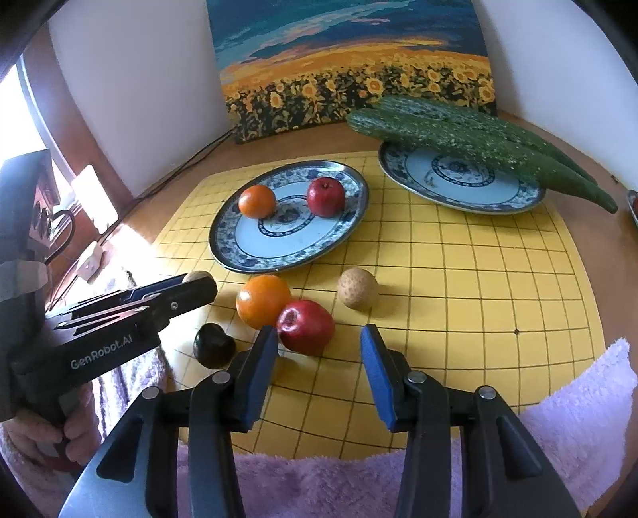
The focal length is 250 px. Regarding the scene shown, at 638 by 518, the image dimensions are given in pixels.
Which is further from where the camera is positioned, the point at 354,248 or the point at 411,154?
the point at 411,154

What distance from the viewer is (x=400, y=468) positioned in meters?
0.077

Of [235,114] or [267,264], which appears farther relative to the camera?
[235,114]

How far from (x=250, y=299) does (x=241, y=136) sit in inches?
15.69

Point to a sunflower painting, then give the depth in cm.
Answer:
(351, 64), 29.8 cm

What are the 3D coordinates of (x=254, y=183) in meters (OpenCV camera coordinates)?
(-0.072, -0.092, 0.253)

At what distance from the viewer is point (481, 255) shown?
0.147 meters

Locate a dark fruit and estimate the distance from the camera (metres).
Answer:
(213,345), 0.132 metres

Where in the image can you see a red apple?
(306, 327)

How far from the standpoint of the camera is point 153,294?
11.9 cm

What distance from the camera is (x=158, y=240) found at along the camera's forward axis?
0.890 ft

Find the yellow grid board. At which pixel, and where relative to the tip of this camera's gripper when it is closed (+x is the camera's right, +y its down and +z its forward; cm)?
(479, 299), offset (9.8, -1.6, 0.0)

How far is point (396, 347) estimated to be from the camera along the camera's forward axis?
5.01 inches

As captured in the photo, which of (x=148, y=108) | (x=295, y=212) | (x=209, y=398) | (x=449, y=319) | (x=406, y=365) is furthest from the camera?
(x=148, y=108)

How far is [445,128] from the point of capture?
17.6cm

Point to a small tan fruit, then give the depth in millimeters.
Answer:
(357, 288), 133 millimeters

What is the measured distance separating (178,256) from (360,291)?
20.5cm

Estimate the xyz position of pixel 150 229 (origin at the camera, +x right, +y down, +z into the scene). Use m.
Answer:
(-0.261, -0.058, 0.309)

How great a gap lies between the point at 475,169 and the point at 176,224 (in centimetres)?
35.8

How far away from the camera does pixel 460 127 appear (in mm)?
170

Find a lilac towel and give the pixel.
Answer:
[578, 399]

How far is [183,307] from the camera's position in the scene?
130 millimetres

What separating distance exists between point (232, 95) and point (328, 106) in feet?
0.623
